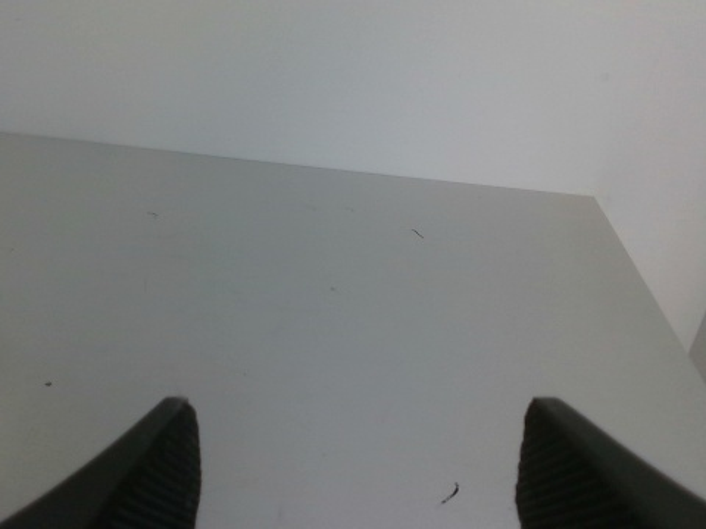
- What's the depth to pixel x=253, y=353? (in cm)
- 38.1 centimetres, roughly.
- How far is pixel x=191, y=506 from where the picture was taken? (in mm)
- 110 millimetres.
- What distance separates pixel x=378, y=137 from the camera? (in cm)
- About 62.8 centimetres from the camera.
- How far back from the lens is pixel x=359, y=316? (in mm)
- It's 424 millimetres away.
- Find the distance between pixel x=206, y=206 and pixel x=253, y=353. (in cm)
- Close to 20.3 centimetres.
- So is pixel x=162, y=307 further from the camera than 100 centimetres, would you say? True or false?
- False.
